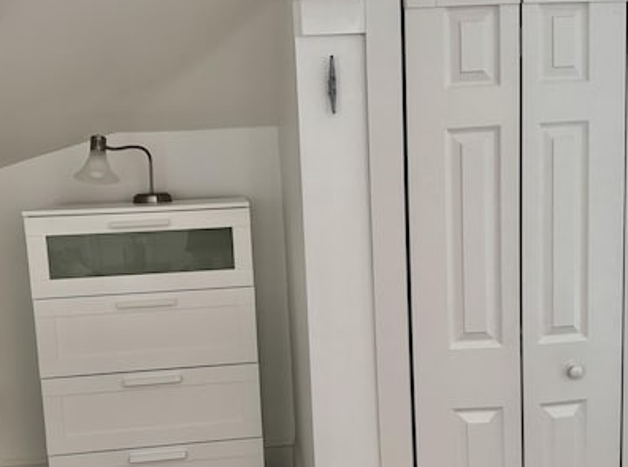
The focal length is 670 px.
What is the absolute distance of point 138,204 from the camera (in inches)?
99.2

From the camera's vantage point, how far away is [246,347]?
8.05 ft

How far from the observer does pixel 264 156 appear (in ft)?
9.12

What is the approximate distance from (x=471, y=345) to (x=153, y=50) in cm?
136

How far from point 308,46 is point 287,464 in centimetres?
189

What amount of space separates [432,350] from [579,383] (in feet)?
1.41

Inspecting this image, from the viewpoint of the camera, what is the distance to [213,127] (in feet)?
8.98

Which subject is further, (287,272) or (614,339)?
(287,272)

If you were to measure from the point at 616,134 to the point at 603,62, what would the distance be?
190 mm

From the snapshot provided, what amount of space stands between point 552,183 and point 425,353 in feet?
1.87

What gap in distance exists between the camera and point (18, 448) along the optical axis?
2819mm

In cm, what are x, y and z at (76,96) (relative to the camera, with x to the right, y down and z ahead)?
(-82, -47, 234)

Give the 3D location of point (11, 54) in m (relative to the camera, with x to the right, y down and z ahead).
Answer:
(-0.88, -0.52, 1.98)

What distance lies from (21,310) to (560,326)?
212 centimetres

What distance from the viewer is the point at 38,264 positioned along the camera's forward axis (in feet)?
7.71

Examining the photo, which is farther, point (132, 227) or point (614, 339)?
point (132, 227)

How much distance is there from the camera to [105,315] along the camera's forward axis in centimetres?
240

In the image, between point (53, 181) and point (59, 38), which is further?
point (53, 181)

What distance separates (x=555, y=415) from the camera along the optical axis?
1858 millimetres

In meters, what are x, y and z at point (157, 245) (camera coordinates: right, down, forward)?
(-0.56, 0.04, 2.42)

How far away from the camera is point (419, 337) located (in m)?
1.82
